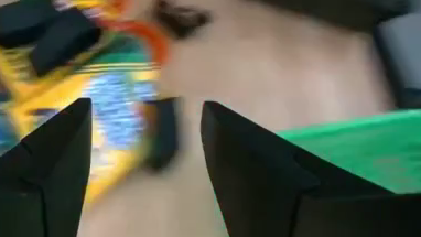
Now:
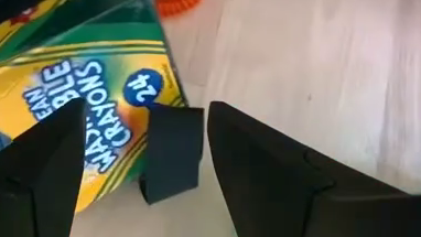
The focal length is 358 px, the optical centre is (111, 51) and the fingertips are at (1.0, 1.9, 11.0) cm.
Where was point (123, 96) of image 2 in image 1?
[135, 97]
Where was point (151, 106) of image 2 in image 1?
[157, 102]
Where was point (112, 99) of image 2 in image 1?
[129, 99]
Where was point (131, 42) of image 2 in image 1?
[135, 64]
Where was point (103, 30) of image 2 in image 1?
[119, 58]
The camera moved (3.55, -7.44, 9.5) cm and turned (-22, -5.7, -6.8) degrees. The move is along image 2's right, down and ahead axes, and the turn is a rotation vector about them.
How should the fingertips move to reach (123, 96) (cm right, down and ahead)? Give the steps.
Same point in image 1: (135, 97)
Lens distortion: small
Without the rotation = (135, 97) rotated by (22, 5.7, 6.8) degrees = (175, -38)
Disparity in y = -38 - 96 = -134 px
Pixels from centre = -38 - 51 = -89 px
Depth = (focal length * move down - pixels from centre * move ahead) / disparity = (358 * (-7.44) - (-89) * 9.5) / (-134) = (-2663.52 - (-845.5)) / (-134) = -1818.02 / (-134) = 13.6 cm
Right of the camera = (x - centre x) * depth / focal length = (123 - 111) * 13.6 / 358 = 0.5 cm
Down from the camera = (y - centre y) * depth / focal length = (96 - 51) * 13.6 / 358 = 1.7 cm
Offset = (right, down, depth) - fingertips = (0.5, 1.7, 13.6) - (1.0, 1.9, 11.0) = (-0.5, -0.2, 2.6) cm
Would the fingertips close on that exact spot? no
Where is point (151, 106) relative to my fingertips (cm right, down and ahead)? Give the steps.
Same point in image 1: (157, 102)
Lens distortion: small
Without the rotation = (157, 102) rotated by (22, 5.7, 6.8) degrees = (197, -30)
Disparity in y = -30 - 106 = -136 px
Pixels from centre = -30 - 51 = -81 px
Depth = (focal length * move down - pixels from centre * move ahead) / disparity = (358 * (-7.44) - (-81) * 9.5) / (-136) = (-2663.52 - (-769.5)) / (-136) = -1894.02 / (-136) = 13.9 cm
Right of the camera = (x - centre x) * depth / focal length = (151 - 111) * 13.9 / 358 = 1.6 cm
Down from the camera = (y - centre y) * depth / focal length = (106 - 51) * 13.9 / 358 = 2.1 cm
Offset = (right, down, depth) - fingertips = (1.6, 2.1, 13.9) - (1.0, 1.9, 11.0) = (0.6, 0.2, 2.9) cm
Would the fingertips close on that exact spot? no
